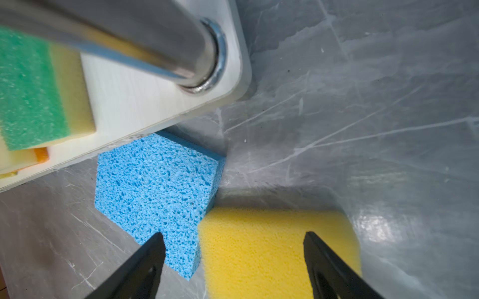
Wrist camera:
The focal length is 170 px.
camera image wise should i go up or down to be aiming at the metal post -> up
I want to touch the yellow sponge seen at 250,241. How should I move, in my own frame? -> 1.4 centimeters to the right, 2.9 centimeters down, 2.0 centimeters forward
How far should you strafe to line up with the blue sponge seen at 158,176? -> 7.2 centimeters to the left
